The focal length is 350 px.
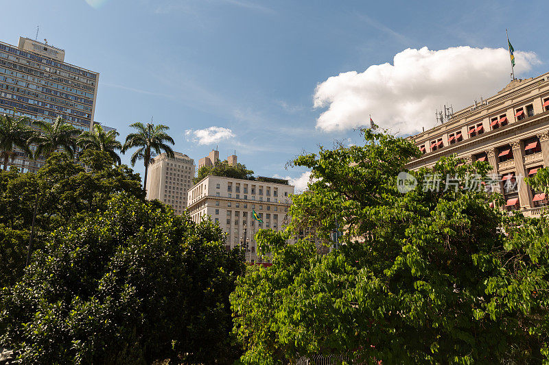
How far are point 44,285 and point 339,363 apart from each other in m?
11.5

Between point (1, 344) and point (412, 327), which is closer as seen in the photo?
point (412, 327)

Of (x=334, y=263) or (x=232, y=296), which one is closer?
(x=334, y=263)

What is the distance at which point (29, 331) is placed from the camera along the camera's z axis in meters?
12.5

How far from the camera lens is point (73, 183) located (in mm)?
29359

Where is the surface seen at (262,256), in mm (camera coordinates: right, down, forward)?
(-486, 3001, 14086)

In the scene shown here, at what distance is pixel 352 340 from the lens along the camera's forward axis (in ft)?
35.2

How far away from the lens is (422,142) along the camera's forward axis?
49.9 meters

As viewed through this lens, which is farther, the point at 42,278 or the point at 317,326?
the point at 42,278

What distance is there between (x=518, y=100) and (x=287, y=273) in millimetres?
38608

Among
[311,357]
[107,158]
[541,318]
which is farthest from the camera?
[107,158]

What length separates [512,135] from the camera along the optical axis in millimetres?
38469

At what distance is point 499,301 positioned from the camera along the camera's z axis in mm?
9188

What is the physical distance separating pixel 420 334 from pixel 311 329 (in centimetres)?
354

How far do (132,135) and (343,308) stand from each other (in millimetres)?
41593

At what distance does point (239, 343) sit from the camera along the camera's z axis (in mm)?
15484

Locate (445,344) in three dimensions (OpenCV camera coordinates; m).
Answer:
(5.34, 5.07, 10.85)

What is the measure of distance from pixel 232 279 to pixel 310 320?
264 inches

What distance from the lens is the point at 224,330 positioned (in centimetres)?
1551

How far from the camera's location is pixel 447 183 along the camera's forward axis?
486 inches

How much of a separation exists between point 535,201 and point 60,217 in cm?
4462

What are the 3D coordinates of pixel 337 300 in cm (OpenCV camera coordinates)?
(180, 339, 1000)

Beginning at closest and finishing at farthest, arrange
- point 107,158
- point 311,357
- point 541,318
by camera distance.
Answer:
point 541,318, point 311,357, point 107,158
